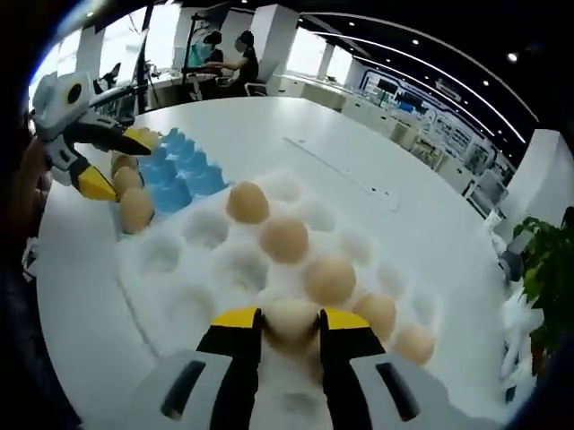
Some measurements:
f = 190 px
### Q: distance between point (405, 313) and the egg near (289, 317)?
121 mm

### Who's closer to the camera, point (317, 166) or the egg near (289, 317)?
The egg near (289, 317)

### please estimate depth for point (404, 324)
128 mm

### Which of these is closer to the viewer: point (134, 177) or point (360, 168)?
Point (134, 177)

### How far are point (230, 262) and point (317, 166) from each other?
271 mm

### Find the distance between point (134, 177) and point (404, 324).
312 mm

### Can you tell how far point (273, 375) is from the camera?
92 mm

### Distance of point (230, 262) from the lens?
142 mm

